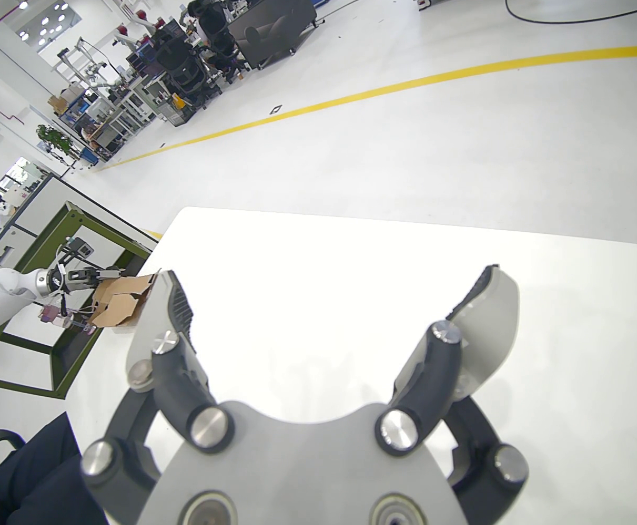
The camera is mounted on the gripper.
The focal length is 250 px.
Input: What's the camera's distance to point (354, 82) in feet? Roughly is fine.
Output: Approximately 6 ft.
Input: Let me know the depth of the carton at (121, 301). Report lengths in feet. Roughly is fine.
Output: 2 ft or so.
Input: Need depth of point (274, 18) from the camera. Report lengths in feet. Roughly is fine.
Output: Roughly 9 ft.
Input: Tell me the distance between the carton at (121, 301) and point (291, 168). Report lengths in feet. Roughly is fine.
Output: Somewhere around 5 ft.
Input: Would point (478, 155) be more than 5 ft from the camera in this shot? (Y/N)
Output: N
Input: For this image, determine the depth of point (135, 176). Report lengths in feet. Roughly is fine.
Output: About 11 ft from the camera.
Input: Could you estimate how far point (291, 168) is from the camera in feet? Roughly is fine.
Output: It's roughly 6 ft from the lens.
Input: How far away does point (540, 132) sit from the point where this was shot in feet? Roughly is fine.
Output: Looks like 3 ft.
